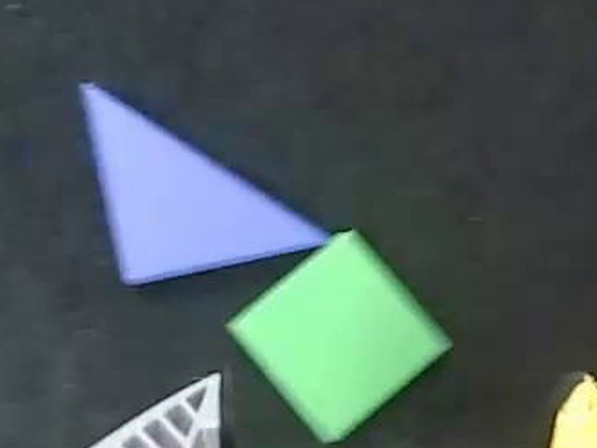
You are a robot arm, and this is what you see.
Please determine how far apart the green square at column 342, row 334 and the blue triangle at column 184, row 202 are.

about 0.05 metres

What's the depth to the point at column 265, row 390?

about 0.19 metres

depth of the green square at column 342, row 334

about 0.19 metres

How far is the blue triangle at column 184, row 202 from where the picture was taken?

about 0.19 metres

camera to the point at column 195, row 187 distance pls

about 0.19 metres

